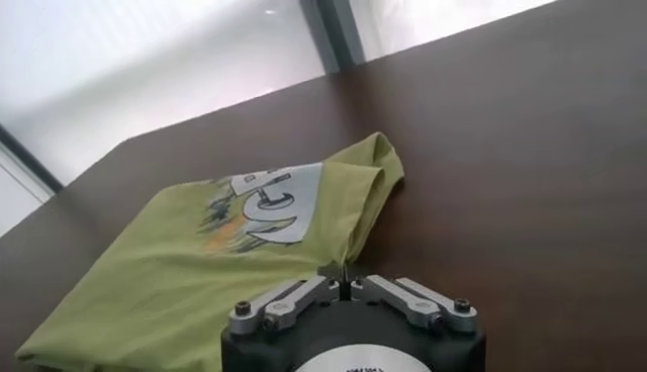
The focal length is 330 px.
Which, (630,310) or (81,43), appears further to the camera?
(81,43)

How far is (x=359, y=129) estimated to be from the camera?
379 mm

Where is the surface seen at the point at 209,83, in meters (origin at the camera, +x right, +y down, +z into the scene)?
(-0.305, -0.283, 0.868)

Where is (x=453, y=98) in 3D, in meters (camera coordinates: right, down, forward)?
(0.138, -0.101, 0.359)

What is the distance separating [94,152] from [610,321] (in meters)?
1.294

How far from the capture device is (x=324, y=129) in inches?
16.15

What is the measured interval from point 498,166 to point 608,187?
0.068 m

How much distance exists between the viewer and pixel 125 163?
1.929 feet

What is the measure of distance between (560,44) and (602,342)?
1.149 feet

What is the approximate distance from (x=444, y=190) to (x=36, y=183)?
1.456 metres

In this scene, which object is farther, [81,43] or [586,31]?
[81,43]

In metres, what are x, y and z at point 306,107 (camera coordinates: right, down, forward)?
(-0.028, -0.123, 0.487)

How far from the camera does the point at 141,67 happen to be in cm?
87.2

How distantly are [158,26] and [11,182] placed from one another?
0.854 meters

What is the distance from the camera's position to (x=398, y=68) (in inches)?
18.89

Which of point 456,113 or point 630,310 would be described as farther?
point 456,113

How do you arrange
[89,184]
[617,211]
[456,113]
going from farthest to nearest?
[89,184] → [456,113] → [617,211]

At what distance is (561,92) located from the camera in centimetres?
30.1

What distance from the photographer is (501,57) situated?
1.296ft

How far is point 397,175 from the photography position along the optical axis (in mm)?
283

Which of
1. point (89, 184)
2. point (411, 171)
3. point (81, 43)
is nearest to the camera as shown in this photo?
point (411, 171)

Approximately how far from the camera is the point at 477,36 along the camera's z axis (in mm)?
466

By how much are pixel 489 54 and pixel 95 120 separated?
1079 millimetres
